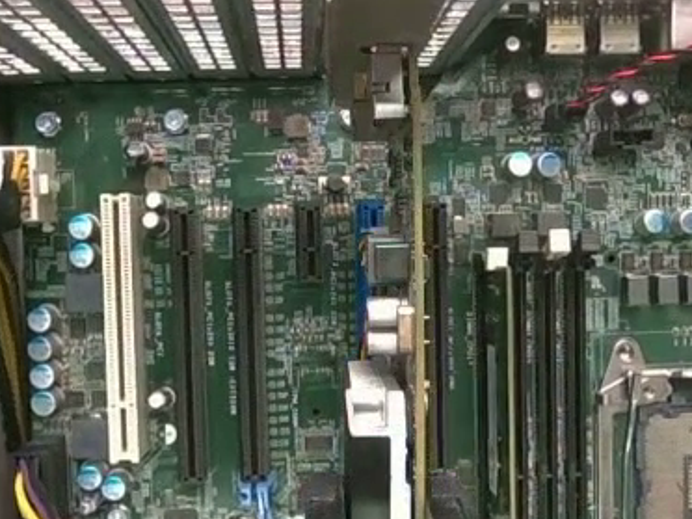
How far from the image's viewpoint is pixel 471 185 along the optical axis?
0.250 metres

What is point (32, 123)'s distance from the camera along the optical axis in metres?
0.241

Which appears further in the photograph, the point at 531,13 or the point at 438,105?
the point at 438,105

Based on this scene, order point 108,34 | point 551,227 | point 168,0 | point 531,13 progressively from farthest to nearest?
point 551,227 → point 531,13 → point 108,34 → point 168,0

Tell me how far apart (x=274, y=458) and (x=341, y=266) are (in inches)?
2.71

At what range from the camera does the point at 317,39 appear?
0.678 ft

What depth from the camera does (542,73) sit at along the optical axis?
0.821 ft

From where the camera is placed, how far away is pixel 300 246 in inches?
9.41

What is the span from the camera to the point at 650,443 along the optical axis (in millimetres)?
253

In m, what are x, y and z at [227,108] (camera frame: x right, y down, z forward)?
(-0.039, -0.050, 0.245)

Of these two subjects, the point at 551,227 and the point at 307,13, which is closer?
the point at 307,13

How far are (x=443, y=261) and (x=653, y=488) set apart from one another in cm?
11.0

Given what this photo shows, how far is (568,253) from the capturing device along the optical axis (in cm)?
23.4

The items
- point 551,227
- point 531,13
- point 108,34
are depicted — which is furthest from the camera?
point 551,227

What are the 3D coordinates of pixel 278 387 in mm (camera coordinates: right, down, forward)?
(-23, 43, 247)

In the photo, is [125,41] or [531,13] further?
[531,13]

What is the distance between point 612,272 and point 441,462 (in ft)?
0.288

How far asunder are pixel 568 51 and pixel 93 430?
0.197m

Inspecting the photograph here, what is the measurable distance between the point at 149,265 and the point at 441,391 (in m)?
0.107

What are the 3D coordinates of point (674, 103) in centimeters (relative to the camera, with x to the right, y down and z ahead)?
(11.3, -5.4, 25.4)

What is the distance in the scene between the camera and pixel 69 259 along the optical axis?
235 millimetres

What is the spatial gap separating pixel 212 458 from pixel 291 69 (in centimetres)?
13.1

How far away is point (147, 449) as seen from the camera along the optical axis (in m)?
0.242
